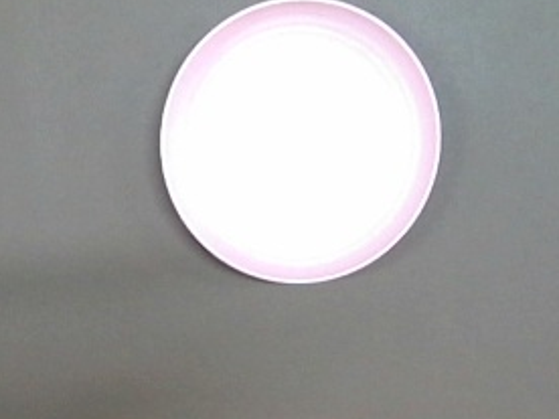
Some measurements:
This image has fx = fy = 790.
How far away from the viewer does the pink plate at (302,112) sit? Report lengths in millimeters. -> 560 millimeters, roughly.
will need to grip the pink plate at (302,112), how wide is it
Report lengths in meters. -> Just about 0.198 meters.
